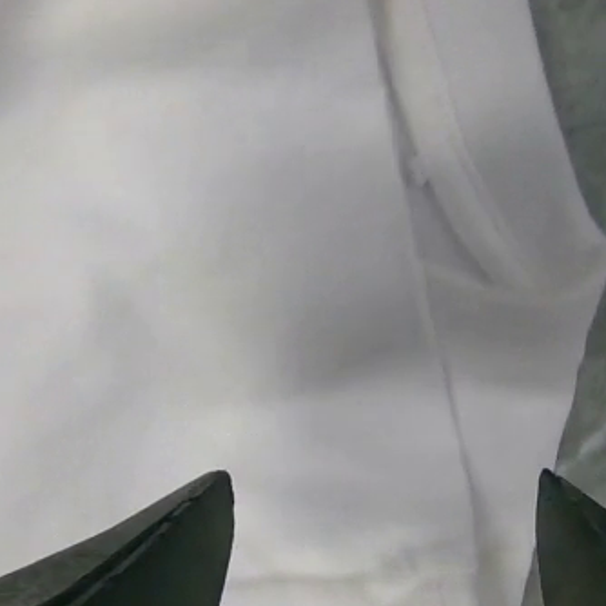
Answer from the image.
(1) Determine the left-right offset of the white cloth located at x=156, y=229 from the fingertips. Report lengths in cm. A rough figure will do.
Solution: left 5 centimeters
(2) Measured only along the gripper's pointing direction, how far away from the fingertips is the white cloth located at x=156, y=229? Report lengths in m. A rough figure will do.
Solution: roughly 0.05 meters
